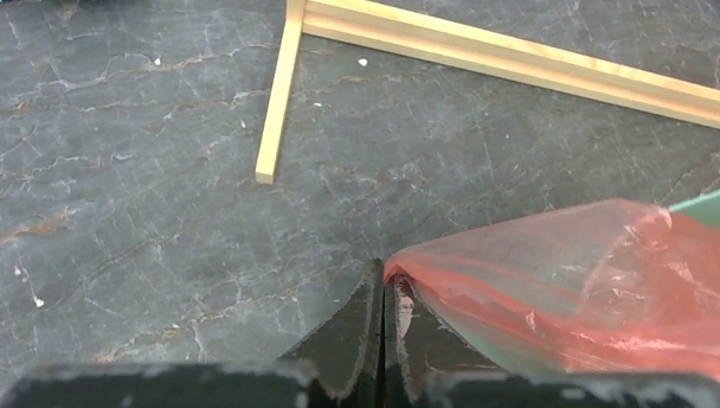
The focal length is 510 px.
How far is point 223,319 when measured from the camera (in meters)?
0.354

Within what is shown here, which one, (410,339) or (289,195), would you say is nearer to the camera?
(410,339)

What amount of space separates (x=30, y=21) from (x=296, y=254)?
0.258 m

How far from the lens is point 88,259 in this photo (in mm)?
350

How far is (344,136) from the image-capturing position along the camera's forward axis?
40.4 cm

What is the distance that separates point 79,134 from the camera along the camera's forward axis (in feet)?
1.217

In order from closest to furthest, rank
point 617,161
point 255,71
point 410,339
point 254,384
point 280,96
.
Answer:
point 254,384 < point 410,339 < point 280,96 < point 255,71 < point 617,161

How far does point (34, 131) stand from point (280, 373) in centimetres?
40.3

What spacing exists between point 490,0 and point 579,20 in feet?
0.300

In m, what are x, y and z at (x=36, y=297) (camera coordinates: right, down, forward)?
(-0.208, 0.060, 0.339)

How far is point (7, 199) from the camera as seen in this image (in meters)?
0.352

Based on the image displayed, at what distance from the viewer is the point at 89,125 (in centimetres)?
37.4

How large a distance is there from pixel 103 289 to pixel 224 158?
4.72 inches

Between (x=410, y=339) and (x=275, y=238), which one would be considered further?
(x=275, y=238)

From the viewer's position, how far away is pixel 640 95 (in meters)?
0.442

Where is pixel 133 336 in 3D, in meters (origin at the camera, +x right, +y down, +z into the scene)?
(-0.148, 0.087, 0.342)

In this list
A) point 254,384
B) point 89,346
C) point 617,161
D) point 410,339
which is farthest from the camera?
point 617,161

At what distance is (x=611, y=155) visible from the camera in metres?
0.444

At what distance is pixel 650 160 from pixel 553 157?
3.91 inches

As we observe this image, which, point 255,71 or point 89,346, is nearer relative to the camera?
point 89,346

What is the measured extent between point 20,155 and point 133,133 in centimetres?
7.2

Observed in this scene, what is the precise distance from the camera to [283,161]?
39.1cm

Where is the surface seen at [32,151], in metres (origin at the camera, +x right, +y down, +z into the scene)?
(-0.224, -0.036, 0.363)
